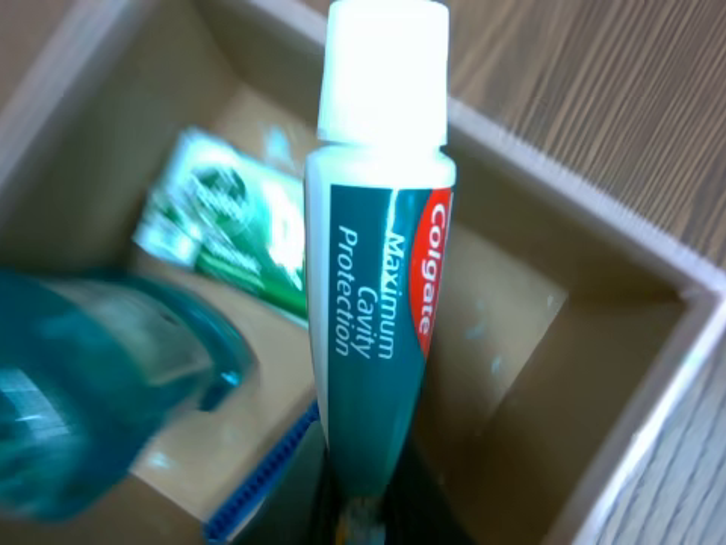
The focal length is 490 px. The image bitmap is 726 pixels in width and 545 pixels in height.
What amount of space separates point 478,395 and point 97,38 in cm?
19.8

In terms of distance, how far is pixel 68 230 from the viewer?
0.17 m

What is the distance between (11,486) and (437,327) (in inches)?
6.63

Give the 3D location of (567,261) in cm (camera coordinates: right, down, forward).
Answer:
(7.6, -0.4, 18.3)

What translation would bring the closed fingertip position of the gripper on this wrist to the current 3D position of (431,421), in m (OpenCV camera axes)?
(0.034, 0.034, 0.130)

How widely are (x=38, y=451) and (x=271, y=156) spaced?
16.4 cm

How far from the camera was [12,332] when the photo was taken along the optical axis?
0.11 metres

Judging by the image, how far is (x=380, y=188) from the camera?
0.06 meters

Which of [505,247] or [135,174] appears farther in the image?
[505,247]

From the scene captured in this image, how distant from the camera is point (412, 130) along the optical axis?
0.06m

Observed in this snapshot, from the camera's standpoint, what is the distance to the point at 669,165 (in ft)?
0.76

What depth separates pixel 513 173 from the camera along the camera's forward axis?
0.468 feet

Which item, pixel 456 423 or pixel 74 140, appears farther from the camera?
pixel 456 423

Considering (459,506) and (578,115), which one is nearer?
(459,506)

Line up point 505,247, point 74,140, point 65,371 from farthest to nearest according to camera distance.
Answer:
point 505,247, point 74,140, point 65,371

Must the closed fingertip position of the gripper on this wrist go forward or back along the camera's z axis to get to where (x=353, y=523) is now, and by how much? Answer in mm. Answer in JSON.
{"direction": "back", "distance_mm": 18}

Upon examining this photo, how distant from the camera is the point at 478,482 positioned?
19.8 centimetres

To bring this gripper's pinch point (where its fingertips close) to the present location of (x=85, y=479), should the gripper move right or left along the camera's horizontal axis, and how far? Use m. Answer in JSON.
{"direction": "left", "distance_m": 0.058}

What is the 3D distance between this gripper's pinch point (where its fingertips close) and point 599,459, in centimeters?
7.8

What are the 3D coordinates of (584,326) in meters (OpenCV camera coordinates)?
(0.089, 0.022, 0.197)

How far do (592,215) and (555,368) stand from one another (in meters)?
0.08

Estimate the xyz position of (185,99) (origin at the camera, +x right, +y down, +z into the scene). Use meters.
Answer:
(-0.070, -0.068, 0.192)

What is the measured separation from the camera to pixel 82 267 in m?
0.19

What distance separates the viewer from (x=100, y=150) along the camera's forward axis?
0.528ft

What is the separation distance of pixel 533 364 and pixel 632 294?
64 millimetres

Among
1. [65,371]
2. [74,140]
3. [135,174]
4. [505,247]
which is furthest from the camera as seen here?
[505,247]

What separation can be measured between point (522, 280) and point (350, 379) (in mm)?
174
